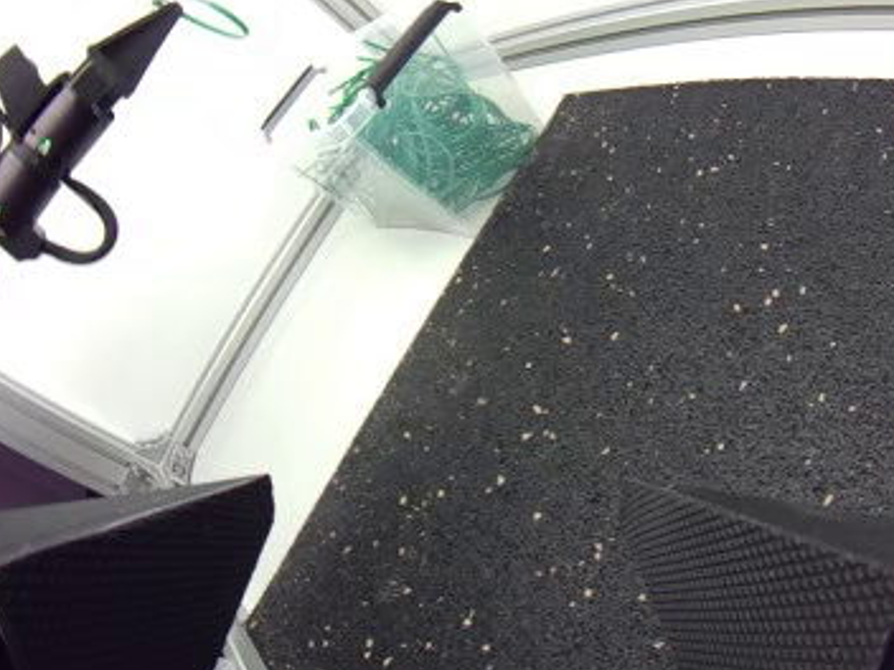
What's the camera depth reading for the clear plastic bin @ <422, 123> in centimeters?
46.1 centimeters
